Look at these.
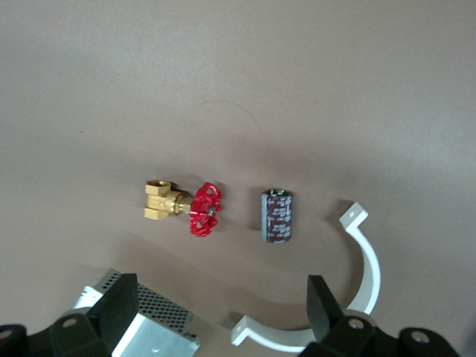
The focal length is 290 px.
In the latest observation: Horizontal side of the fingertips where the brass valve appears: left
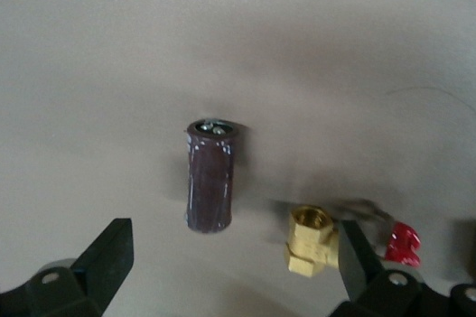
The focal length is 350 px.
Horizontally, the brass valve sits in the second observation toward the right.
